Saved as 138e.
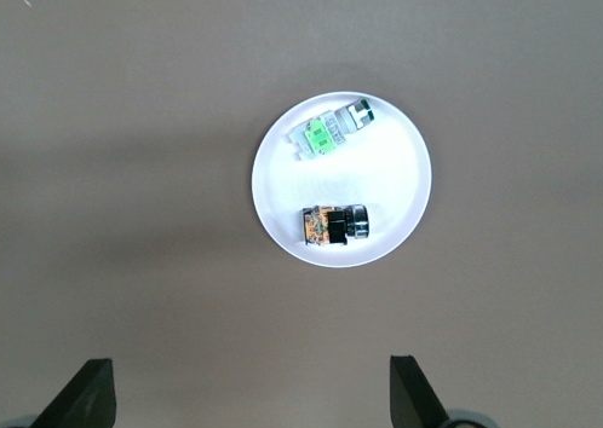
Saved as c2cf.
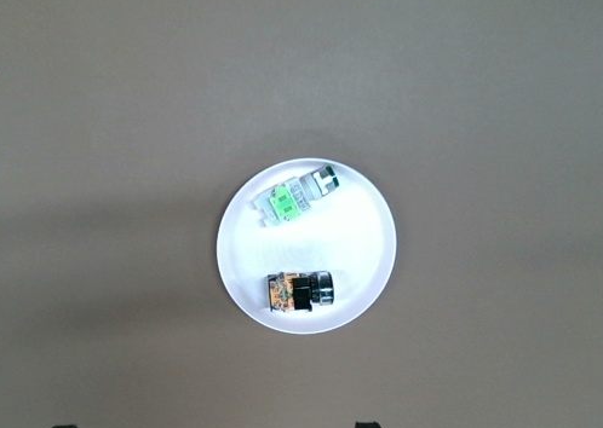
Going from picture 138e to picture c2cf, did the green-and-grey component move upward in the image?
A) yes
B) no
B)

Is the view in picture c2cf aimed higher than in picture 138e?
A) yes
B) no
A)

